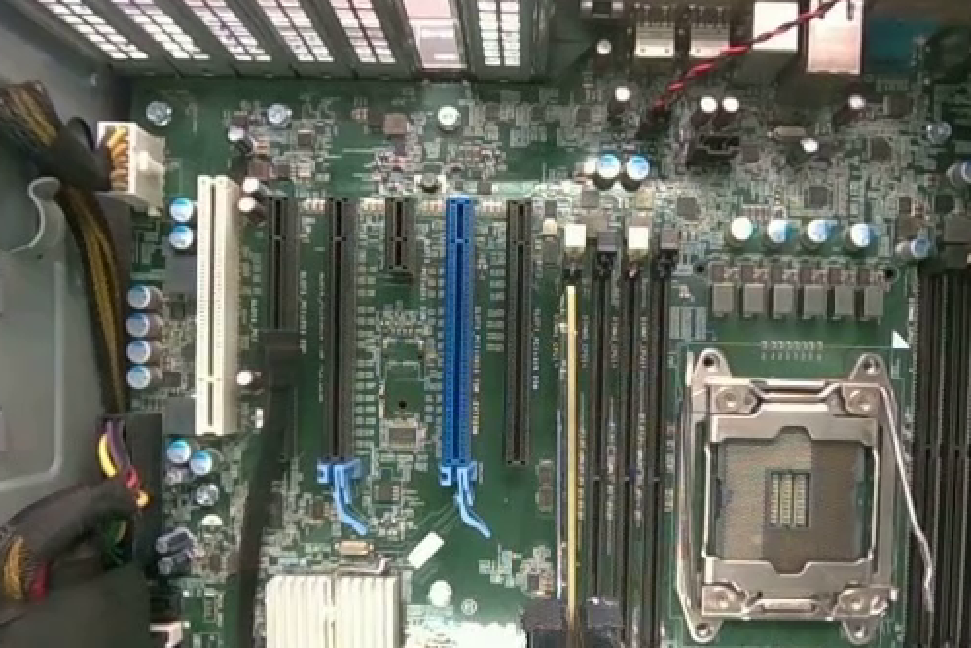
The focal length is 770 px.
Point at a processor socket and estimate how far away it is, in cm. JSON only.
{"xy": [785, 493], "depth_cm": 26.6}
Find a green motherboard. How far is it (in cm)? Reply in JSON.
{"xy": [495, 506], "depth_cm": 26.8}
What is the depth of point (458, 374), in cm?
26.2
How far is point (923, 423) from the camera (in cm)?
26.4
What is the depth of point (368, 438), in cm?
26.8
